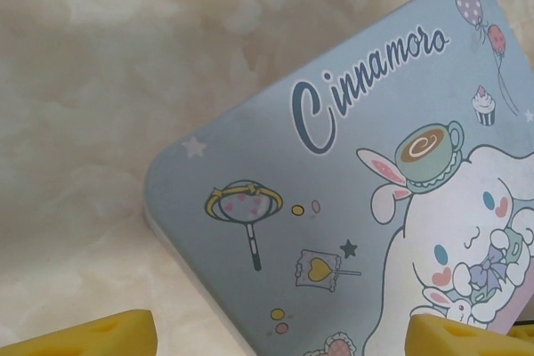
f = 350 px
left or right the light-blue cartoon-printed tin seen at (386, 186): right
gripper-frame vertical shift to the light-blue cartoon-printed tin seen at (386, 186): 24mm up
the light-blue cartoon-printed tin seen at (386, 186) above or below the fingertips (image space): above
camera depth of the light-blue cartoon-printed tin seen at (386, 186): 120mm
